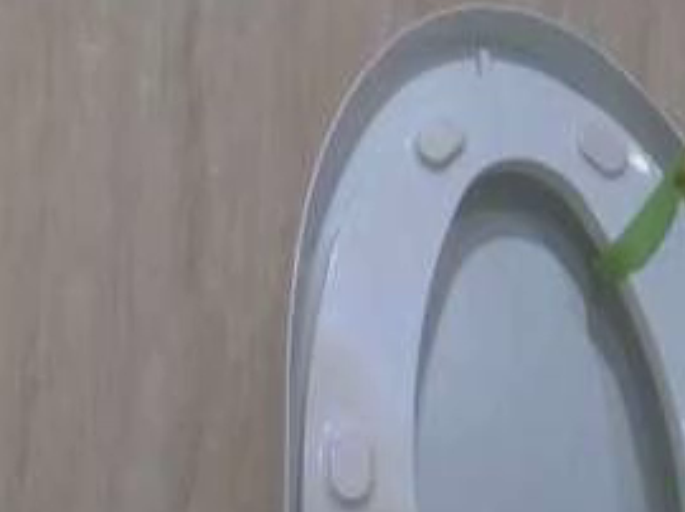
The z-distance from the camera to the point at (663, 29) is 1.06 m.
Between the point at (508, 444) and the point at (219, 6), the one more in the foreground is the point at (508, 444).
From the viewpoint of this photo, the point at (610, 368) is 0.70 m away.
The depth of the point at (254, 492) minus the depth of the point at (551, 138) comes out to 0.18 m.
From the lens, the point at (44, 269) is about 0.82 m away.
